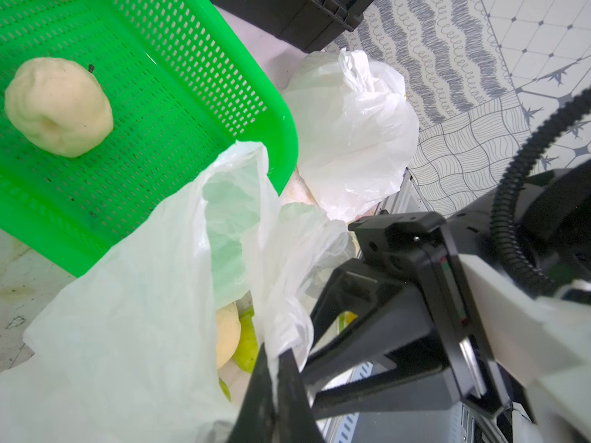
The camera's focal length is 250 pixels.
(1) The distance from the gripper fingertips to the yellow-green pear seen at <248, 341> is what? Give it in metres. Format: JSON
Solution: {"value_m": 0.193}
